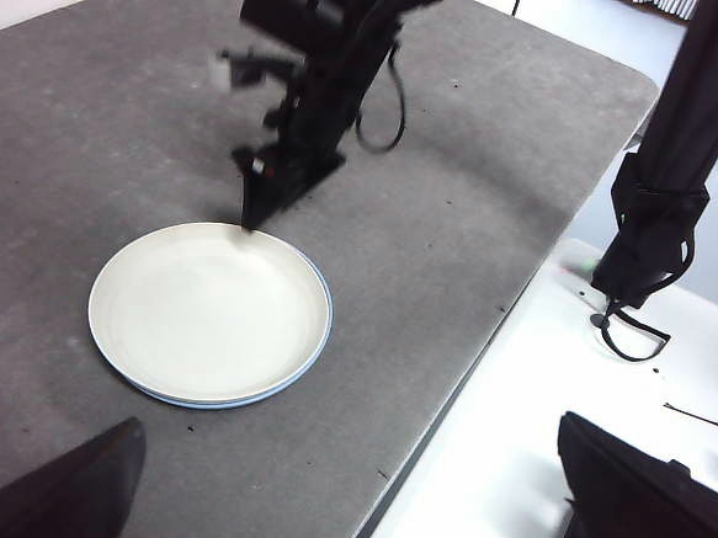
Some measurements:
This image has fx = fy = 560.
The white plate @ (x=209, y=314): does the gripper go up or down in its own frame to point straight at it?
down
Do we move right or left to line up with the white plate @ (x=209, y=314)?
left
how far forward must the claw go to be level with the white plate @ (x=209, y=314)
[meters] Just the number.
0.379
